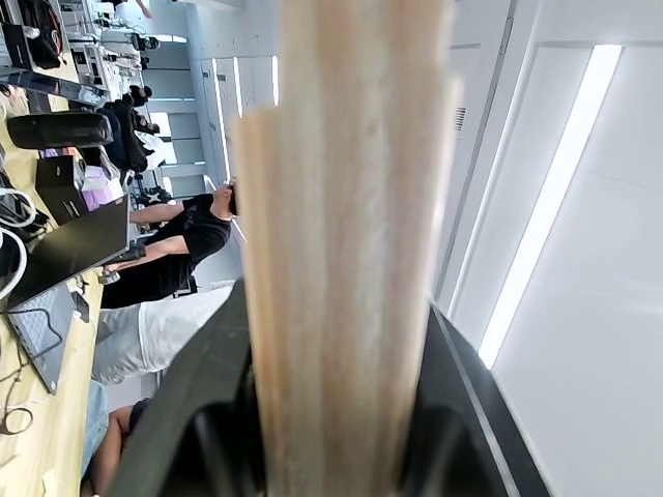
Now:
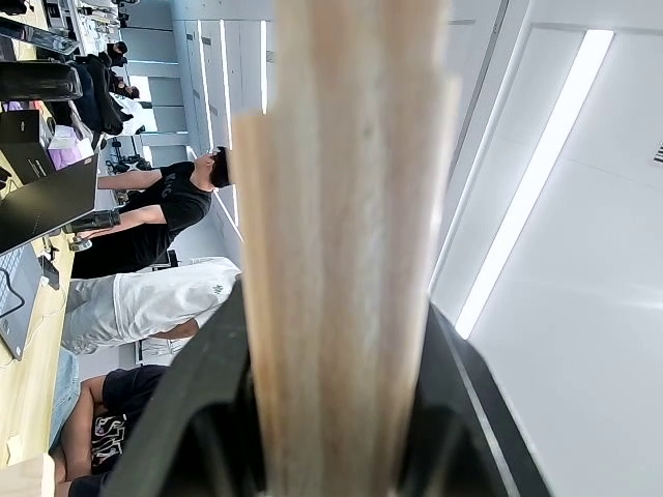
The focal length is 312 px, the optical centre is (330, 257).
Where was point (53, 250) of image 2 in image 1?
[84, 284]
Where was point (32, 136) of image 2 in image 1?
[67, 179]
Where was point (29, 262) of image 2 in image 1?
[63, 298]
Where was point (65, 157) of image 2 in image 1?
[97, 198]
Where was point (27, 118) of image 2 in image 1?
[62, 163]
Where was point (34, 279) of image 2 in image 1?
[67, 314]
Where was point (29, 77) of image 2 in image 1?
[63, 126]
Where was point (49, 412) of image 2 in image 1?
[80, 446]
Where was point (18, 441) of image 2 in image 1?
[52, 476]
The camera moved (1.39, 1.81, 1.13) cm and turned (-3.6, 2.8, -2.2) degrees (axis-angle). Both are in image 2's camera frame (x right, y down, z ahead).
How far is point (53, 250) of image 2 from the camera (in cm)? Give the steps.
Match in image 1: (84, 284)
Lens distortion: small
Without the rotation = (84, 284) rotated by (3.6, -2.8, 2.2) degrees = (58, 255)
Shift in x = 58 - 53 = 5 px, too small to triangulate
Depth by eye: about 105.4 cm
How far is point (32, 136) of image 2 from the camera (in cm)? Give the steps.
Match in image 1: (67, 179)
Lens distortion: small
Without the rotation = (67, 179) rotated by (3.6, -2.8, 2.2) degrees = (38, 143)
Shift in y = 143 - 136 = 7 px, too small to triangulate
Depth by eye: about 83.8 cm
